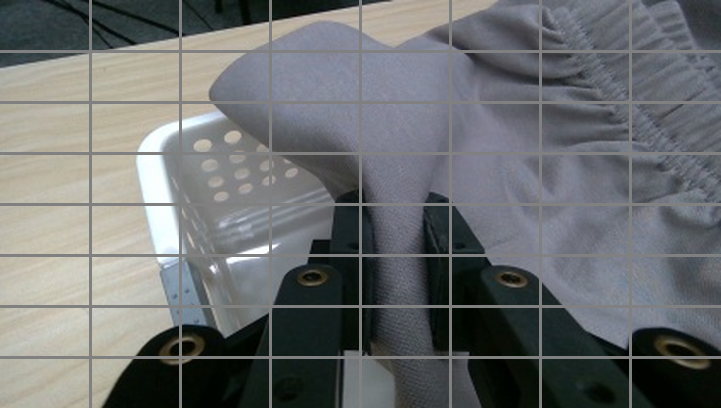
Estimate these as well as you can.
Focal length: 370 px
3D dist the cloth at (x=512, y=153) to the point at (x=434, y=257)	4.4 inches
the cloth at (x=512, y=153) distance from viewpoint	6.9 inches
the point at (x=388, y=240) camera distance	3.6 inches
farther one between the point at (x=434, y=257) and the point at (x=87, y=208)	The point at (x=87, y=208)
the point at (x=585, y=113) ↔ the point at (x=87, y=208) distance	11.3 inches
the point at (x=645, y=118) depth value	6.5 inches
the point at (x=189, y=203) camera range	7.6 inches
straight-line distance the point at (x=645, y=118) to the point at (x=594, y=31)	1.8 inches
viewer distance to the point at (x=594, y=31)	6.7 inches
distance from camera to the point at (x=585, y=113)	6.6 inches
